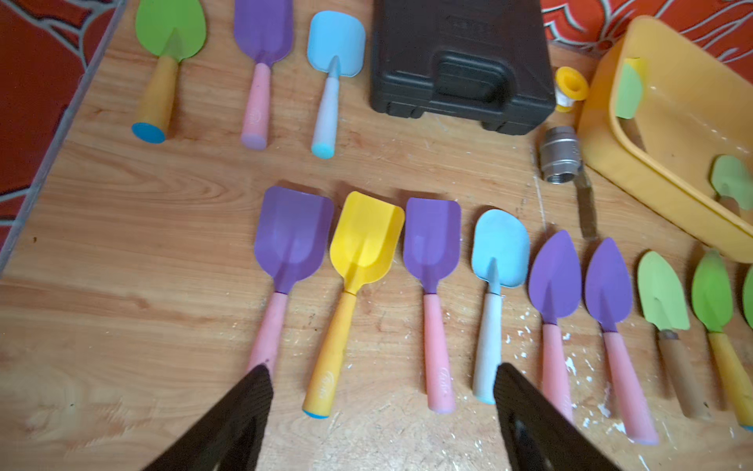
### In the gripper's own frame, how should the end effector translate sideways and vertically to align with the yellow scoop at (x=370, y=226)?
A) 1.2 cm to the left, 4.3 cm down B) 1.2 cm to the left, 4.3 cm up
A) 1.2 cm to the left, 4.3 cm down

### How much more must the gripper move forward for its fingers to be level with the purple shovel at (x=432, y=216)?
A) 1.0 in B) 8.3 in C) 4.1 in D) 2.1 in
B) 8.3 in

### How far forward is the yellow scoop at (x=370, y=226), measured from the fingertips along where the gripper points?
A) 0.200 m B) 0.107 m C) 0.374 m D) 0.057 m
A) 0.200 m

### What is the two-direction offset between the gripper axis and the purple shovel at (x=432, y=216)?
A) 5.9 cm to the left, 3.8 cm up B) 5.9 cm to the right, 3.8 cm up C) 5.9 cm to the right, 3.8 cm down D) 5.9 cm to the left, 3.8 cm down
C) 5.9 cm to the right, 3.8 cm down

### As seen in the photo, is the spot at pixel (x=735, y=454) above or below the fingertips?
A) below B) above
A) below

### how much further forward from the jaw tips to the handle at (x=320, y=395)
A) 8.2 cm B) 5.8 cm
A) 8.2 cm

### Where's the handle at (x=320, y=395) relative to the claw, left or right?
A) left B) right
A) left

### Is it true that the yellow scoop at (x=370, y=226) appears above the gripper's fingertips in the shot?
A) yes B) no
A) yes

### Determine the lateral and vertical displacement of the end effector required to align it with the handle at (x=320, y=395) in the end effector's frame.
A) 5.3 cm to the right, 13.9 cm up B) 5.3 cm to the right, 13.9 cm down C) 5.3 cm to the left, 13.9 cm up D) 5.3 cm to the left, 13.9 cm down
D) 5.3 cm to the left, 13.9 cm down

